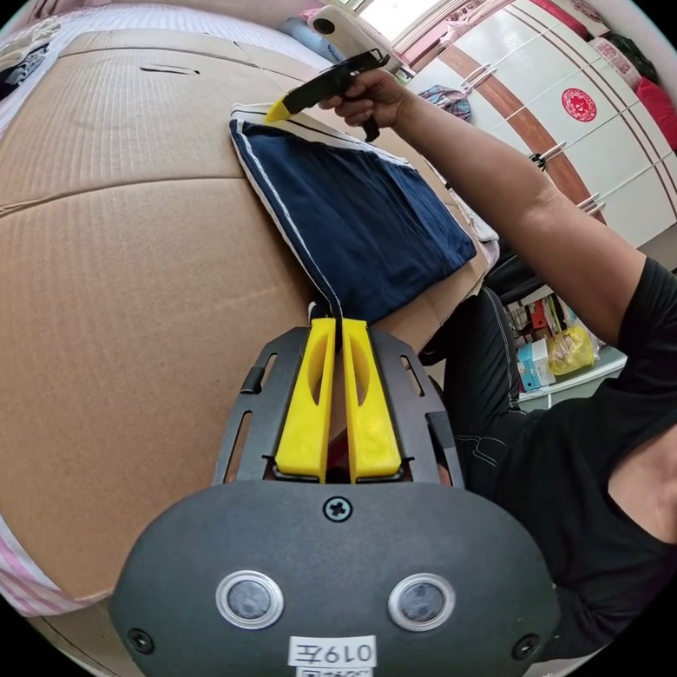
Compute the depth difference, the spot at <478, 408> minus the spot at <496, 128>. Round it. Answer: -1.03m
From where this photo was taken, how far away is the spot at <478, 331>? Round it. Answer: 0.68m
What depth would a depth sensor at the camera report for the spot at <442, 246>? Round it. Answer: 0.51m
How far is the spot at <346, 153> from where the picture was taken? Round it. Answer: 0.41m
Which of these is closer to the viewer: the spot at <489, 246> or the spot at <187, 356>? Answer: The spot at <187, 356>
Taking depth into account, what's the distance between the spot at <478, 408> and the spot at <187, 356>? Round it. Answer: 0.70m
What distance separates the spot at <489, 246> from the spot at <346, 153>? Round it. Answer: 1.14m
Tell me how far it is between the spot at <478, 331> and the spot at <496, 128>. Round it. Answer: 2.68m
